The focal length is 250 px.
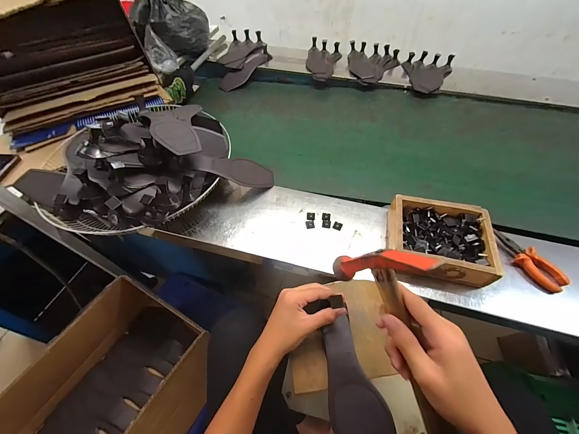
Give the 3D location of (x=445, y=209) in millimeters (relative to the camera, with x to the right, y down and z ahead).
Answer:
(341, -17, 542)

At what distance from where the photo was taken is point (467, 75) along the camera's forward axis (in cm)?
96.8

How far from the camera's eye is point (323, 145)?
30.82 inches

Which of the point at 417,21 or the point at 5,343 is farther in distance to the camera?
the point at 417,21

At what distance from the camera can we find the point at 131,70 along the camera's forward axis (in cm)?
82.1

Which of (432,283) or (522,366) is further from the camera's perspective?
(522,366)

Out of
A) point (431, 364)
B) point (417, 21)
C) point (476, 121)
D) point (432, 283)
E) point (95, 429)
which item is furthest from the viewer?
point (417, 21)

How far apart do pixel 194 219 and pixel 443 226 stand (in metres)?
0.559

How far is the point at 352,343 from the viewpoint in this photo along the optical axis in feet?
1.285

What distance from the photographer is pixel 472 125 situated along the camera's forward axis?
781 millimetres

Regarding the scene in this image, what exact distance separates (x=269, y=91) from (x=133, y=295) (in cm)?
87.8

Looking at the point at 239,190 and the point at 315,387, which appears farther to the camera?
the point at 239,190

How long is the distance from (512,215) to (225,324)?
2.611 ft

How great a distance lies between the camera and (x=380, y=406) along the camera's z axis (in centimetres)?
35.8

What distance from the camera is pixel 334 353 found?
0.383 metres

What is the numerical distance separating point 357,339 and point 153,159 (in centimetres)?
51.7

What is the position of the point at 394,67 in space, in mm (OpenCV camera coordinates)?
(440, -630, 1043)

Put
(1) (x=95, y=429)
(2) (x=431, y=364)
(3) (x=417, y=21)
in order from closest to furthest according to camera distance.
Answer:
(2) (x=431, y=364), (1) (x=95, y=429), (3) (x=417, y=21)

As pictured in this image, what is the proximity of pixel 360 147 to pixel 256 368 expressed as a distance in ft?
2.134

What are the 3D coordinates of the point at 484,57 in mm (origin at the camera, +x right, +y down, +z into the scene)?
(1279, -1047, 1626)

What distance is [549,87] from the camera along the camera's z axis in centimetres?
112.4

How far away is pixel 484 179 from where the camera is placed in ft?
2.269

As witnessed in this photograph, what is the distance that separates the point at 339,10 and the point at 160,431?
227.6 centimetres
